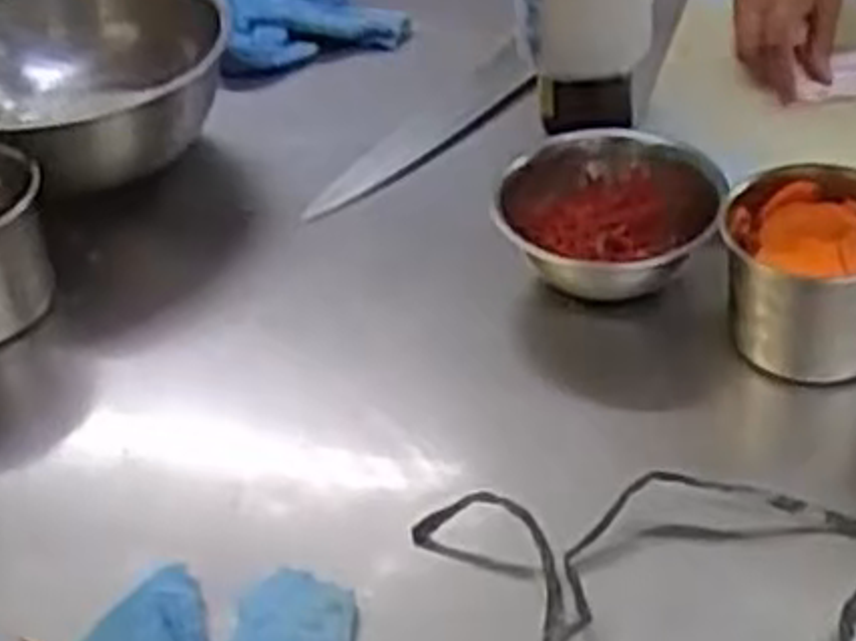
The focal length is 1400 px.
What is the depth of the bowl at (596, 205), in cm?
93.9
